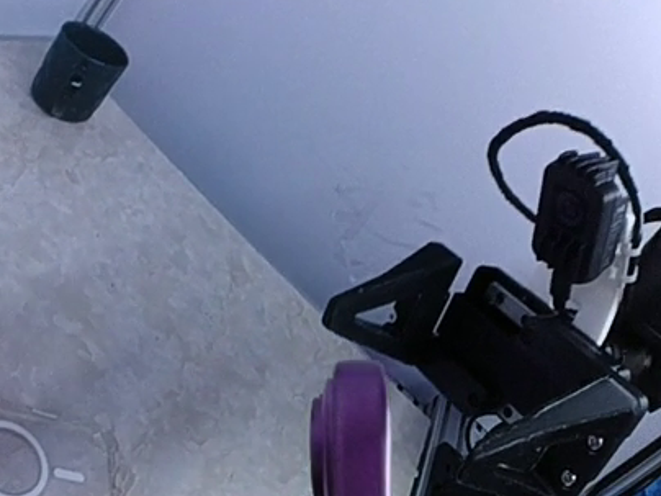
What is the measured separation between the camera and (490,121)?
0.659 metres

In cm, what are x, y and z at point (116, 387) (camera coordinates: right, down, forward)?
(-16.0, 10.3, 40.3)

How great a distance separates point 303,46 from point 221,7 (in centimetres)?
13.2

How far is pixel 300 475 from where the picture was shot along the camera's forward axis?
470 millimetres

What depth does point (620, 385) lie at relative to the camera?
212mm

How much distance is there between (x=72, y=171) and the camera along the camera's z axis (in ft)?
1.785

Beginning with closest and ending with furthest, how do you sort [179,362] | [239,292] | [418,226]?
[179,362] < [239,292] < [418,226]

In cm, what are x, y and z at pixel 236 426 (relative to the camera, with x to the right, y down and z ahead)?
(-7.9, 14.8, 46.1)

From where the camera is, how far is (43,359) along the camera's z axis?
37.1 centimetres

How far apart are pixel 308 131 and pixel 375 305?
1.655 ft

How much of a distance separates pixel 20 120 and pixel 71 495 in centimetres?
39.6

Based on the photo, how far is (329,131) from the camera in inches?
28.40

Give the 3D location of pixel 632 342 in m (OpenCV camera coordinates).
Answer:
(0.162, 0.051, 0.279)

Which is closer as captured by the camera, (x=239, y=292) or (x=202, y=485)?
(x=202, y=485)

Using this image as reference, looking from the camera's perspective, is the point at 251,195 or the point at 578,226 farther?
the point at 251,195

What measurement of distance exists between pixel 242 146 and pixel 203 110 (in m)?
0.078

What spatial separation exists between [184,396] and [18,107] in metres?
0.359

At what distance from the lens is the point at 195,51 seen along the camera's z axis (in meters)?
0.749

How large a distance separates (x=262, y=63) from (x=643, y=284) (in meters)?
0.578

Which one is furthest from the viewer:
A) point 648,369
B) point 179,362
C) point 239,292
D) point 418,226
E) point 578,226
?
point 418,226

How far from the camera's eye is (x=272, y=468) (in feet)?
1.485

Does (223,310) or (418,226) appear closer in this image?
(223,310)

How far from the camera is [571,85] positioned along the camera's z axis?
61.9cm
